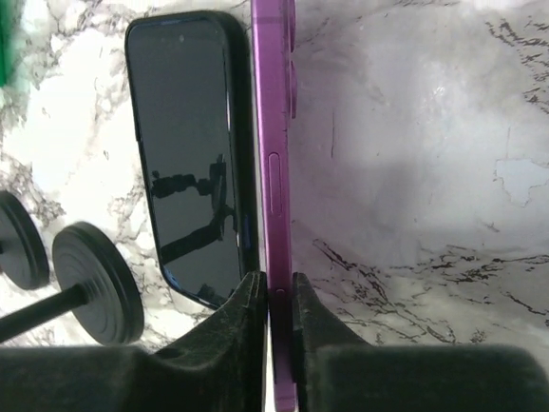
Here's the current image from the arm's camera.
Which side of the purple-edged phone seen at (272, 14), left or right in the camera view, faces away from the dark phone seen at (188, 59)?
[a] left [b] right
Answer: b
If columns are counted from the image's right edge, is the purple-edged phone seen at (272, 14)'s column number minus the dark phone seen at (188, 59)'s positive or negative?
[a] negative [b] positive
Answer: a
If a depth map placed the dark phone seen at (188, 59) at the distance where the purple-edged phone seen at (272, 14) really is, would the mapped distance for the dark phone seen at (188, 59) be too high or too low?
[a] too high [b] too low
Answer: b
